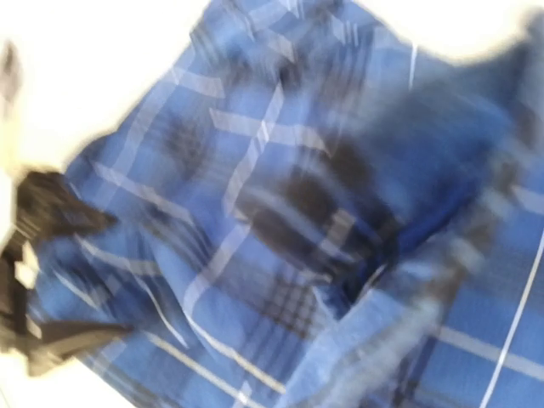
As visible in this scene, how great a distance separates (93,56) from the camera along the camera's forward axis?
0.55m

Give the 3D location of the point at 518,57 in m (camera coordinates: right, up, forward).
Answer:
(0.208, 0.122, 0.319)

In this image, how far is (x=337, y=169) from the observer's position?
35.1 centimetres

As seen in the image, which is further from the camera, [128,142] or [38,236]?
[128,142]

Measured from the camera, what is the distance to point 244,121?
1.326 ft

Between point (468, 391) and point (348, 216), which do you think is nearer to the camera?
point (468, 391)

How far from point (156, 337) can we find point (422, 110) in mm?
285

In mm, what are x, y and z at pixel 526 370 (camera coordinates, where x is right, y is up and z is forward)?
(169, -108, 248)

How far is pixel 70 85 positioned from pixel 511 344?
0.57 meters

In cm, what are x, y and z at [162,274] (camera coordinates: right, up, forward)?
(-8.8, -5.9, 35.7)

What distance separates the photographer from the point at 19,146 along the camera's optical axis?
1.779ft

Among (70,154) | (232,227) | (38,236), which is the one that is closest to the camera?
(38,236)

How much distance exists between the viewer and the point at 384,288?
0.30m

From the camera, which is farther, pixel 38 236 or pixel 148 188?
pixel 148 188

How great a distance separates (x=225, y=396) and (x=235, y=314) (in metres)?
0.06

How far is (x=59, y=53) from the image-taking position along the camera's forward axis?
1.939 feet

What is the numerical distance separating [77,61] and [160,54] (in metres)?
0.15

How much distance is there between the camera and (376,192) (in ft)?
1.08

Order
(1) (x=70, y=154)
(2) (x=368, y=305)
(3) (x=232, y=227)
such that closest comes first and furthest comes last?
(2) (x=368, y=305), (3) (x=232, y=227), (1) (x=70, y=154)

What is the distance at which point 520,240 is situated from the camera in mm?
275

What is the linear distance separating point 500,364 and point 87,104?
511 millimetres

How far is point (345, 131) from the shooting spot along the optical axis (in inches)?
14.17

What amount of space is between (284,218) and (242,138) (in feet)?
0.31
